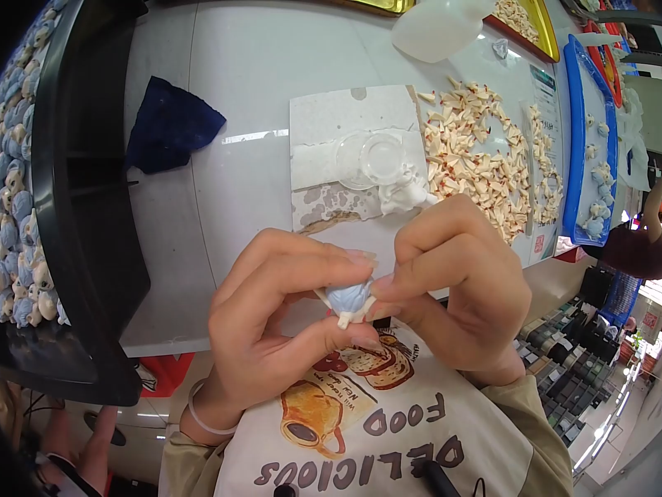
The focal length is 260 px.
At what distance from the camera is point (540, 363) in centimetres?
117.8

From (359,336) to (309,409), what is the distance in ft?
0.41

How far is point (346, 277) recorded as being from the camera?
10.9 centimetres

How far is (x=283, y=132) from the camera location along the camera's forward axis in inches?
5.53

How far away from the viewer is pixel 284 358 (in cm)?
12.2

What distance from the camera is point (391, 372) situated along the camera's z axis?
0.22 meters

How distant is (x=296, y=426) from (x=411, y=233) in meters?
0.19

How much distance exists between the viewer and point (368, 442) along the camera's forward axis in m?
0.17

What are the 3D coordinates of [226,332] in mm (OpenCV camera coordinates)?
(-47, 37, 102)

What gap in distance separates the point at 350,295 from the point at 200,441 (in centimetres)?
27.9

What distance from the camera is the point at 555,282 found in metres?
1.72

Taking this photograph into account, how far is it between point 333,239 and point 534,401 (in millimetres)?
274

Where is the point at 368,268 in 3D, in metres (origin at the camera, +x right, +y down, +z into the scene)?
(0.017, 0.009, 0.113)

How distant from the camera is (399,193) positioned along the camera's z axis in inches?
6.39

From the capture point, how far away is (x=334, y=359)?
0.801 feet

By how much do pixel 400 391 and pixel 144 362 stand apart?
2.092 ft

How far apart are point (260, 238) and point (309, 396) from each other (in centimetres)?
16.1

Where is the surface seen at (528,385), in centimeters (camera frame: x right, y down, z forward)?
(21.6, 15.4, 18.7)
